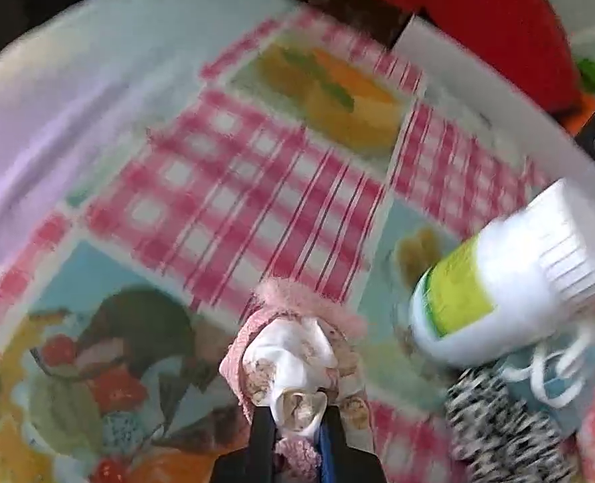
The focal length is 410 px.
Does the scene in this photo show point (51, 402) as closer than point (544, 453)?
Yes

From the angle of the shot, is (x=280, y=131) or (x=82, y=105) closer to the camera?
(x=82, y=105)

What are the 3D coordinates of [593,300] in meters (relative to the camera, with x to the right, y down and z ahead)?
(0.120, 0.018, 0.134)

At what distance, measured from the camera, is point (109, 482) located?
110 millimetres

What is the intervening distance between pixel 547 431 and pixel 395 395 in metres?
0.078

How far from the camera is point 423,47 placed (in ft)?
1.274

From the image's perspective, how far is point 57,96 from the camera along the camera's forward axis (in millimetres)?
186

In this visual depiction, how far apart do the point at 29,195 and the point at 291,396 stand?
0.139m

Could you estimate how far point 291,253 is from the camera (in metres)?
0.192

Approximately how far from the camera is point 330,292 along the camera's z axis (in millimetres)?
191

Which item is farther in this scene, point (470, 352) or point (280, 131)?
point (280, 131)

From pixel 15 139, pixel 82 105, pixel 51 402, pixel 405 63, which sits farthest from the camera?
pixel 405 63

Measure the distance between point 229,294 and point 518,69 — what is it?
392 millimetres

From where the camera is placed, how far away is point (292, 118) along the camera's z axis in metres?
0.243

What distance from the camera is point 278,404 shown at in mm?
104

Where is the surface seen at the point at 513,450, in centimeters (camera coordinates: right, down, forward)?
(9.9, 8.9, 14.8)

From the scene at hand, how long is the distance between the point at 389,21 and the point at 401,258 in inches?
16.35

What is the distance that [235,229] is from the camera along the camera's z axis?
0.610 ft

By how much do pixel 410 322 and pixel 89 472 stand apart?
0.535ft

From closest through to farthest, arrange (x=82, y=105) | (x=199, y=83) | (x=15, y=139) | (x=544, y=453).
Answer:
(x=544, y=453) → (x=15, y=139) → (x=82, y=105) → (x=199, y=83)

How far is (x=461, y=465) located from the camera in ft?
0.553

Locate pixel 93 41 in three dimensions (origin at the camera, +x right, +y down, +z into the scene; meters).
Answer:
(-0.127, -0.135, 0.220)

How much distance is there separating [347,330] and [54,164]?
147 mm
